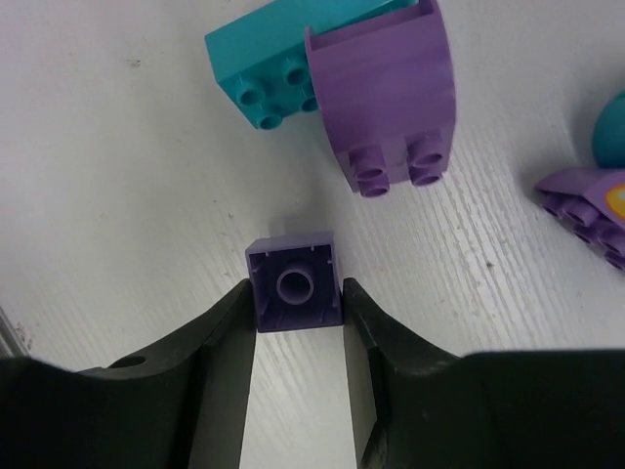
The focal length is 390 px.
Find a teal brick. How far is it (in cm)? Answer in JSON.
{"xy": [257, 54], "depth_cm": 11.4}
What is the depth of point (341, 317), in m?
0.138
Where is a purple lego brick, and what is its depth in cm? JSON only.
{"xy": [381, 70], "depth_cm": 8.8}
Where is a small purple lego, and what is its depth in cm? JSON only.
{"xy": [582, 195], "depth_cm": 12.1}
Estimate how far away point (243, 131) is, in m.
0.153
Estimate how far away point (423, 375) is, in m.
0.043
